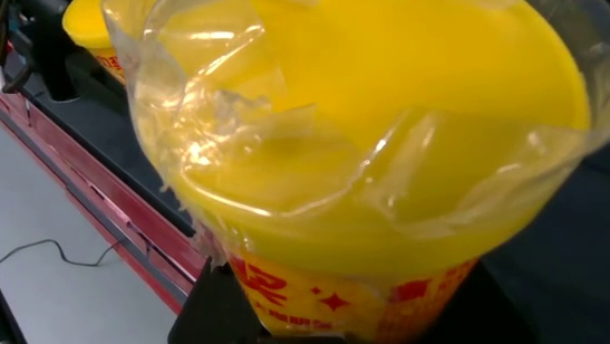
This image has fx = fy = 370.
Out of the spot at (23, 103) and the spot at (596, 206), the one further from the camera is the spot at (23, 103).
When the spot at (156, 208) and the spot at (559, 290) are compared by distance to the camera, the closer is the spot at (559, 290).
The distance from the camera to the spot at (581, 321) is 26.3cm.
